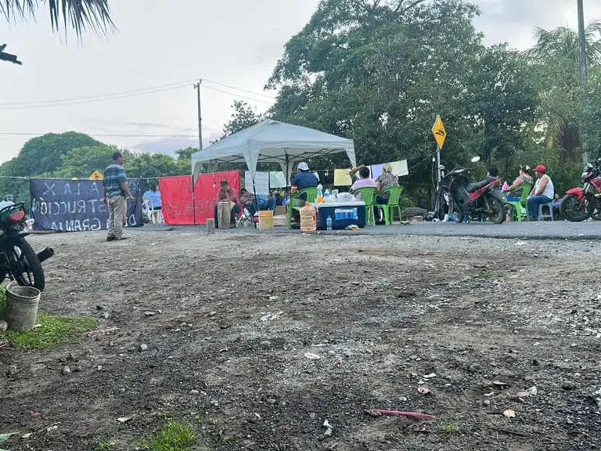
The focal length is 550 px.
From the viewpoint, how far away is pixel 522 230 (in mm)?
7794

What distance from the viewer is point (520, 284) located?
3977mm

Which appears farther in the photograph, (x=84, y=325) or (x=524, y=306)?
(x=84, y=325)

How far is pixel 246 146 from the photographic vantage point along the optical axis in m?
11.9

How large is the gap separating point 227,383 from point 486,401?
1233 millimetres

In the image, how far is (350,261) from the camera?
545 centimetres

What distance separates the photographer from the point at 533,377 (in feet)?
7.86

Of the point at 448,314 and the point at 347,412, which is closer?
the point at 347,412

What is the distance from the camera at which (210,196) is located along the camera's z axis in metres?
16.0

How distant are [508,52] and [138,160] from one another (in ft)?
114

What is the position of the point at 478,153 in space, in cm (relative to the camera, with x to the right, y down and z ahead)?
(573, -230, 1764)

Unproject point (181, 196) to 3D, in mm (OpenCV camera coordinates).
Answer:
(-3680, -912, 17110)

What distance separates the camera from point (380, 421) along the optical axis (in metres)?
2.22

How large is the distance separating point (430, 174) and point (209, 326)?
1633cm

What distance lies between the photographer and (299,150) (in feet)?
45.6

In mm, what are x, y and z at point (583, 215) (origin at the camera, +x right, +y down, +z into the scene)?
(5441, -189, 10532)

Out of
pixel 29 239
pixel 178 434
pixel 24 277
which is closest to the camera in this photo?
pixel 178 434

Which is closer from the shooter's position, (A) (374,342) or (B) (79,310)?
(A) (374,342)

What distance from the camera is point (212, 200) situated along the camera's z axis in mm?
15913

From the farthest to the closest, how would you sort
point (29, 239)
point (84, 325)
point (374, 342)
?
point (29, 239)
point (84, 325)
point (374, 342)

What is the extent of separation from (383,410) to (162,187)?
16349 millimetres

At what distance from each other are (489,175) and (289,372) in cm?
922

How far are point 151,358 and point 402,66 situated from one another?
17662 millimetres
